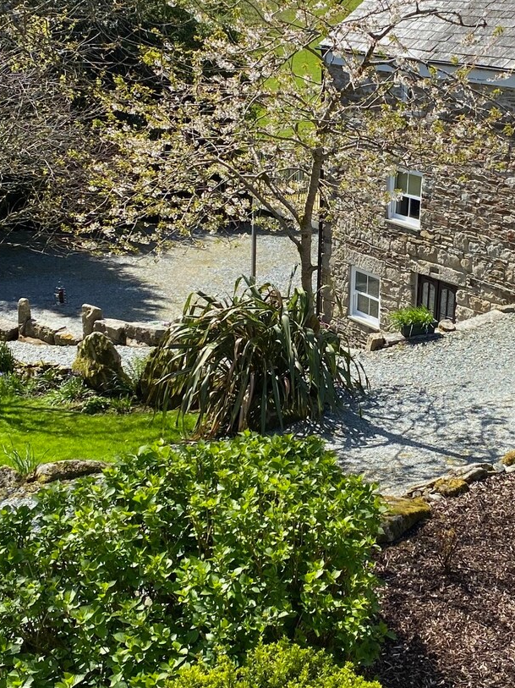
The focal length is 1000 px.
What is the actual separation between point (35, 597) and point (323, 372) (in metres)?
6.61

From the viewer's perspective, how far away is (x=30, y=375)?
45.7 ft

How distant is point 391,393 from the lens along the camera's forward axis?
12.0 meters

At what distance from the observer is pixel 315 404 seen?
36.4ft

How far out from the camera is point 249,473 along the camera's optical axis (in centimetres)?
594

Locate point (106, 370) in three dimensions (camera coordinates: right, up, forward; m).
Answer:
(-1.93, -0.33, 13.08)

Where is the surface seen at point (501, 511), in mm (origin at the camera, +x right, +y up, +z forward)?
(1853, -1273, 7534)

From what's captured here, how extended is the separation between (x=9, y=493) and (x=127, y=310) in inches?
472

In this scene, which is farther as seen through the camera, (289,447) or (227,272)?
(227,272)

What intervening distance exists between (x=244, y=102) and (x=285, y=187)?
1.27 m

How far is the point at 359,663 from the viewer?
5.35 metres

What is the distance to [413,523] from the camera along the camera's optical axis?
745 cm

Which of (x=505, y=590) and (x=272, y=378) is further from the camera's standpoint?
(x=272, y=378)

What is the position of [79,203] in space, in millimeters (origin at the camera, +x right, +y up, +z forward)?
(-2930, 2341, 16830)

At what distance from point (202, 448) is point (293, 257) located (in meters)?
19.8

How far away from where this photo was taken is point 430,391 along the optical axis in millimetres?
12018

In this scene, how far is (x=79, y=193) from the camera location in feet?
56.8

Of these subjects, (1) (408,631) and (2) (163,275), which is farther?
(2) (163,275)

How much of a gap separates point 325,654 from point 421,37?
1413cm

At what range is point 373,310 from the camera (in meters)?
19.2

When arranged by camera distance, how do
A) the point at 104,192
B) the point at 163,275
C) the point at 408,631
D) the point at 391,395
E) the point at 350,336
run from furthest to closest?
the point at 163,275 → the point at 350,336 → the point at 104,192 → the point at 391,395 → the point at 408,631

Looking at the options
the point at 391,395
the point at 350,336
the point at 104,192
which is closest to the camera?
the point at 391,395

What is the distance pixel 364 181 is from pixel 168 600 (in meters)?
8.82
